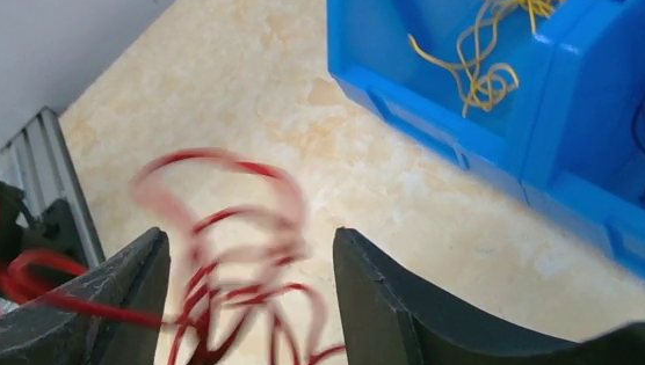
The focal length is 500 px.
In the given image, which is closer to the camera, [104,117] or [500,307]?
[500,307]

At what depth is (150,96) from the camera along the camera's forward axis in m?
0.54

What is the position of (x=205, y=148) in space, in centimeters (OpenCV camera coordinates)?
(-10.8, -3.1, 45.4)

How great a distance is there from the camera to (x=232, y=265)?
373 mm

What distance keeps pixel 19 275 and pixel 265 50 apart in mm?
303

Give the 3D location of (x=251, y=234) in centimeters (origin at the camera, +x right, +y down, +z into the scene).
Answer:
(-5.5, 4.0, 38.0)

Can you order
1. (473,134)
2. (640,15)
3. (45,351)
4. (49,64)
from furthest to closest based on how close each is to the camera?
(49,64), (473,134), (640,15), (45,351)

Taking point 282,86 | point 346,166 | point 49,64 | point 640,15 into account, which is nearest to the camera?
point 640,15

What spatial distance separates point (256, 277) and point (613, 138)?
0.23 meters

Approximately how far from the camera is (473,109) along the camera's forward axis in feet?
1.09

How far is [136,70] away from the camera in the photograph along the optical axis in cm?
58.8

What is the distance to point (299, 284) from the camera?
33.9 cm

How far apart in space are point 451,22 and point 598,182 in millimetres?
160

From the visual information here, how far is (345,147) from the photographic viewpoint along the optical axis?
379 mm

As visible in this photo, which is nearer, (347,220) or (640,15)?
(640,15)

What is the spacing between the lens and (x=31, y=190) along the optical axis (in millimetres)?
564

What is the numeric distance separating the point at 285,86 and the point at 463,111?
6.73 inches

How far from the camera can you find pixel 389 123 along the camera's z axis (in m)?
0.34

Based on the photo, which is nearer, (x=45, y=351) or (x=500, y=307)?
(x=45, y=351)

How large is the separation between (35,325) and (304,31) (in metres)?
0.43

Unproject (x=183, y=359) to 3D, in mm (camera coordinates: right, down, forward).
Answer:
(-99, 126, 351)

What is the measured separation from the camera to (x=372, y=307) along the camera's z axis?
0.347ft

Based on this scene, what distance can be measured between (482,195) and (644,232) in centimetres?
10.5
